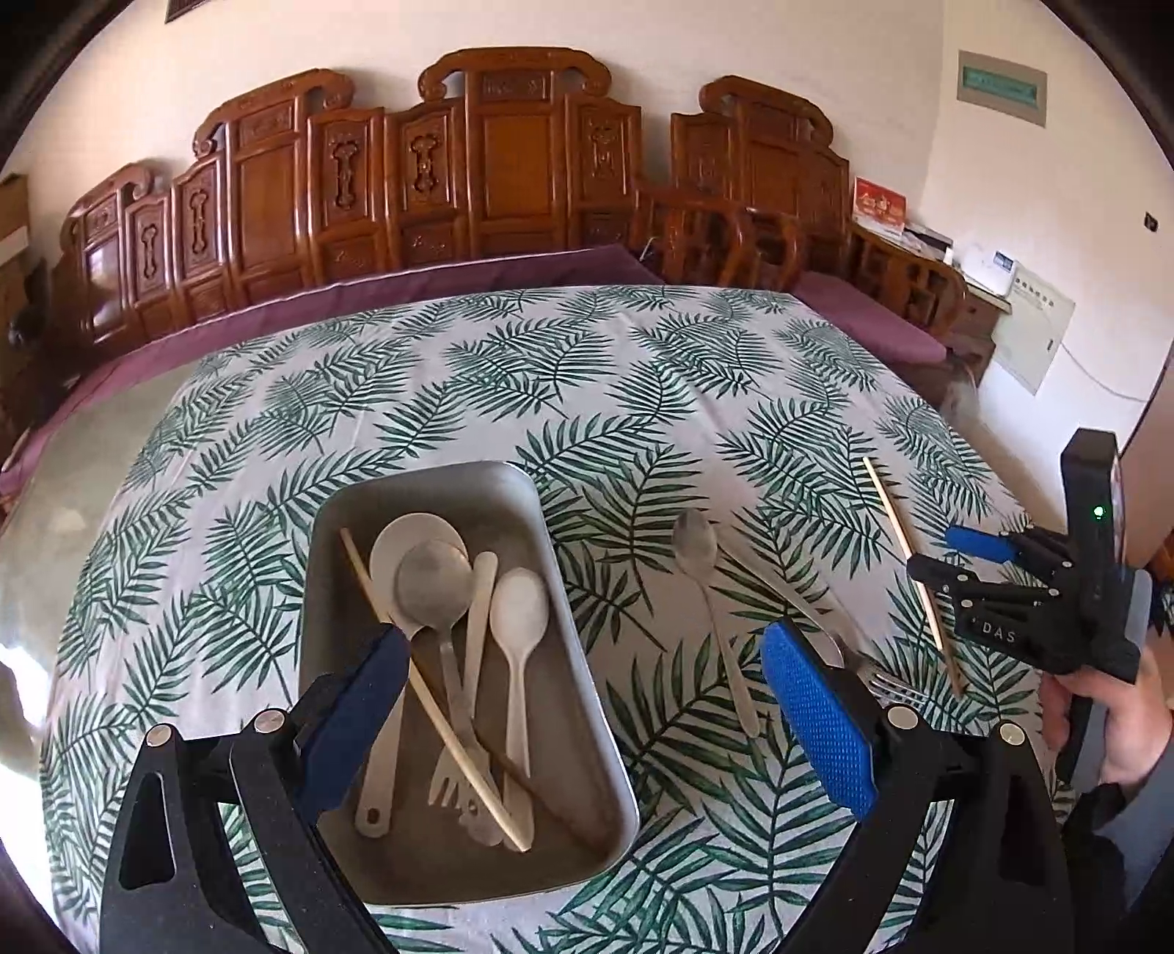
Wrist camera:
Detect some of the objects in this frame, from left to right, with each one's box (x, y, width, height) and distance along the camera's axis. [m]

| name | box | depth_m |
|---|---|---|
| gray metal tray | [299, 462, 340, 443] | 0.143 |
| wooden chopstick | [340, 528, 191, 324] | 0.144 |
| white plastic spoon | [354, 513, 113, 325] | 0.147 |
| metal spoon | [395, 540, 105, 303] | 0.224 |
| fork | [428, 551, 75, 295] | 0.159 |
| white plastic spoon | [490, 567, 60, 274] | 0.223 |
| carved wooden armchair | [671, 76, 294, 263] | 1.021 |
| metal spoon | [673, 509, 87, 229] | 0.269 |
| fork | [723, 545, 205, 162] | 0.210 |
| red box | [853, 177, 54, 57] | 1.153 |

